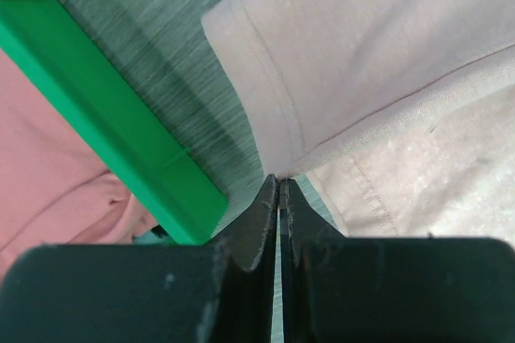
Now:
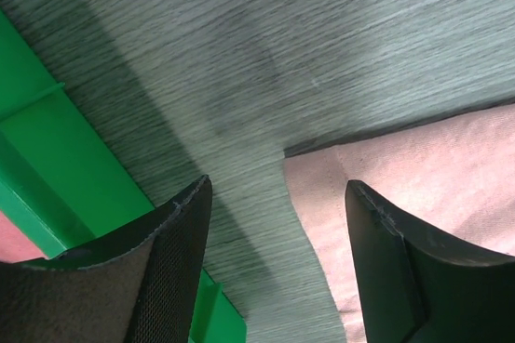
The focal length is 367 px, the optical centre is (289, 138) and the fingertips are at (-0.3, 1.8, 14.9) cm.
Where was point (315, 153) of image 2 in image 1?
[223, 2]
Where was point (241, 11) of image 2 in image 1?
out of view
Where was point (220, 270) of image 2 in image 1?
[194, 145]
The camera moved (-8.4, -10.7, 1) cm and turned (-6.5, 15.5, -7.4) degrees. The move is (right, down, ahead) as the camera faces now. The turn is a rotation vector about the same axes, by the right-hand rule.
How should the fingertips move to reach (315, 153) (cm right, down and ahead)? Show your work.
Match in image 1: (223, 2)
Lens distortion: small
Without the rotation = (223, 2) rotated by (6.5, -15.5, 7.4) degrees = (130, -78)
Disparity in y = -78 − 153 = -231 px
Pixels from centre = -78 − 138 = -216 px
Depth = (focal length × move down − pixels from centre × move ahead) / disparity = (367 × (-10.7) − (-216) × 1) / (-231) = (-3926.9 − (-216)) / (-231) = -3710.9 / (-231) = 16.1 cm
Right of the camera = (x − centre x) × depth / focal length = (315 − 289) × 16.1 / 367 = 1.1 cm
Down from the camera = (y − centre y) × depth / focal length = (153 − 138) × 16.1 / 367 = 0.7 cm
From the fingertips = (right, down, depth) − fingertips = (1.1, 0.7, 16.1) − (-0.3, 1.8, 14.9) = (1.4, -1.1, 1.2) cm
Would the fingertips close on that exact spot? no
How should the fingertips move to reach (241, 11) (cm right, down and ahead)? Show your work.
Match in image 1: out of view, so can't triangulate
Depth by eye ≈ 14.1 cm
Right of the camera = (x − centre x) × depth / focal length = (241 − 289) × 14.1 / 367 = -1.8 cm
Down from the camera = (y − centre y) × depth / focal length = (11 − 138) × 14.1 / 367 = -4.9 cm
From the fingertips = (right, down, depth) − fingertips = (-1.8, -4.9, 14.1) − (-0.3, 1.8, 14.9) = (-1.5, -6.7, -0.8) cm
Would the fingertips close on that exact spot? no
